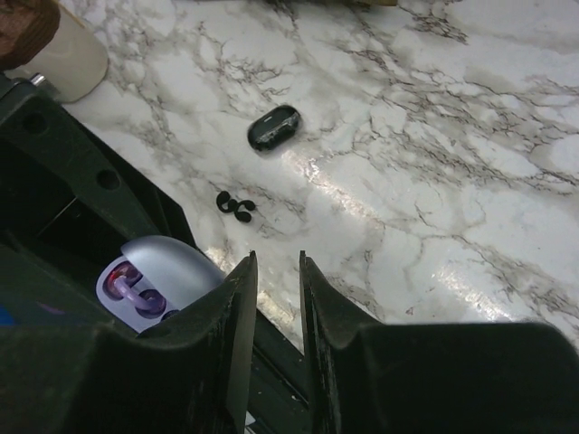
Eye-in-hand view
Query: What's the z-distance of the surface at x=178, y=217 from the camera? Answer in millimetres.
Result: about 205 mm
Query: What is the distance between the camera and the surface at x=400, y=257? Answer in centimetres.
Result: about 36.7 cm
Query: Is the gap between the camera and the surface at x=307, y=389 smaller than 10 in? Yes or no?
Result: no
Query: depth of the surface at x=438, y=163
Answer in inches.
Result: about 14.8 in
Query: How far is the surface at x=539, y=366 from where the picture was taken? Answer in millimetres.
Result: about 31 mm
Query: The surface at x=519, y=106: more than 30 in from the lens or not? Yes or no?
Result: no
